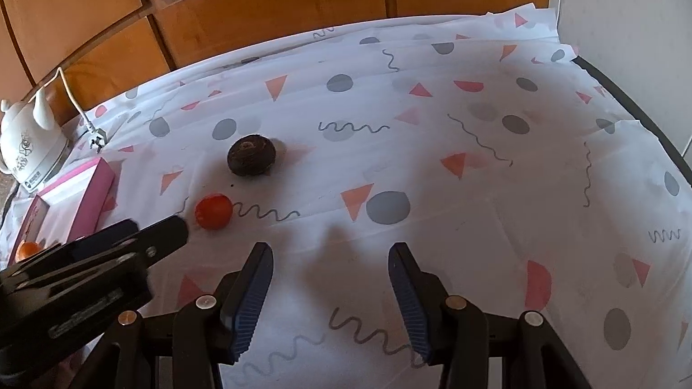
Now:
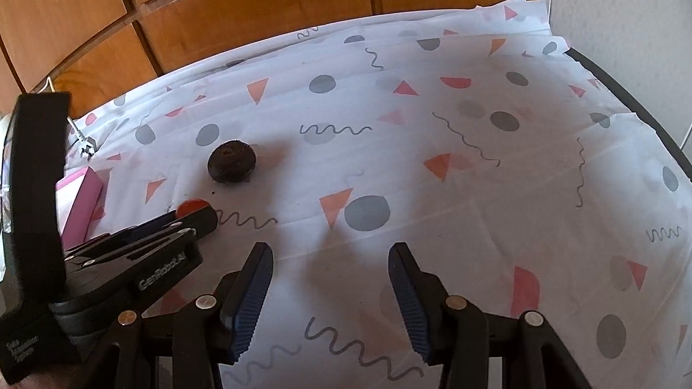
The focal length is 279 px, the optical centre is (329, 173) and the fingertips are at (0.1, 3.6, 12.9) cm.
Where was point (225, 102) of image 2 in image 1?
[242, 98]
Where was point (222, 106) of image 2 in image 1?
[239, 101]
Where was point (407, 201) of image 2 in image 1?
[426, 197]
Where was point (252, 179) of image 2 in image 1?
[272, 173]
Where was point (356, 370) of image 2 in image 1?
[379, 359]
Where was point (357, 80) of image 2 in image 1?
[374, 80]
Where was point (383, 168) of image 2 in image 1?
[401, 166]
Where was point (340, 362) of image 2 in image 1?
[364, 351]
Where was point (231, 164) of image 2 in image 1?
[252, 157]
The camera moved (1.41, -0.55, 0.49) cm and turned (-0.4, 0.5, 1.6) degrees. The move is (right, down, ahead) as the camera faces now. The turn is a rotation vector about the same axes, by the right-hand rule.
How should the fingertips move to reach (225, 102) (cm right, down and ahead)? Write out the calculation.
In image 1: (242, 98)
Lens distortion: too large to triangulate
Estimated depth ≈ 29.5 cm
Right of the camera ≈ -11.9 cm
Down from the camera ≈ -8.1 cm
Offset = (right, down, depth) - fingertips = (-11.9, -8.1, 29.5) - (0.1, 3.6, 12.9) = (-12.0, -11.7, 16.6) cm
Between the fingers? no
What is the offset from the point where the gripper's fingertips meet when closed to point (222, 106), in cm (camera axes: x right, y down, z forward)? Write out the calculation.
In image 1: (239, 101)
Lens distortion: too large to triangulate
Estimated depth ≈ 29.7 cm
Right of the camera ≈ -12.3 cm
Down from the camera ≈ -7.8 cm
Offset = (right, down, depth) - fingertips = (-12.3, -7.8, 29.7) - (0.1, 3.6, 12.9) = (-12.4, -11.4, 16.8) cm
Between the fingers? no
